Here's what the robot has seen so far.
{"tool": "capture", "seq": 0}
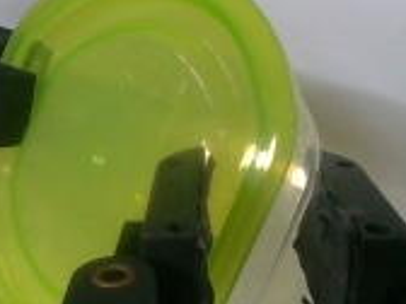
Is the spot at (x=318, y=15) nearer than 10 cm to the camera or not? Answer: No
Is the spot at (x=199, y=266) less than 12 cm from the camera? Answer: Yes
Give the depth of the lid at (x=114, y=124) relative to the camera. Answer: 13.0 cm
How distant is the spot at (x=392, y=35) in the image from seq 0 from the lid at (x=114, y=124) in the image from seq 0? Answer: 11.8 cm
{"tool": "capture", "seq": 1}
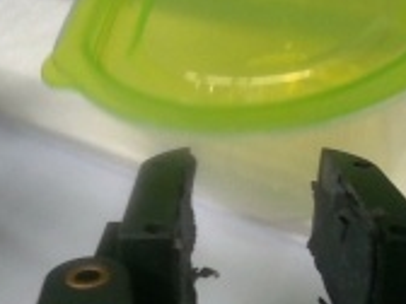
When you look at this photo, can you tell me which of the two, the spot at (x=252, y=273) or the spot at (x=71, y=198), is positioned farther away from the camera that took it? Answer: The spot at (x=71, y=198)
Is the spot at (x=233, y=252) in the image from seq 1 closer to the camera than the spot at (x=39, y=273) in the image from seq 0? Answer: No
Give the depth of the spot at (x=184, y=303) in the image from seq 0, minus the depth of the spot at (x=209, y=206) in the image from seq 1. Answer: -11.1 cm
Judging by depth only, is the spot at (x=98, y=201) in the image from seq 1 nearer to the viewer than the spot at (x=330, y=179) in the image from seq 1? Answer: No
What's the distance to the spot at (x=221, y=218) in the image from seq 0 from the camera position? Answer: 9.7 cm
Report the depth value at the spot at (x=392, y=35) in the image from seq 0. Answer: 19.5 cm
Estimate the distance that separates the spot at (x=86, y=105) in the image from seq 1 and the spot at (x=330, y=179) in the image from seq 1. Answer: 13.9 cm
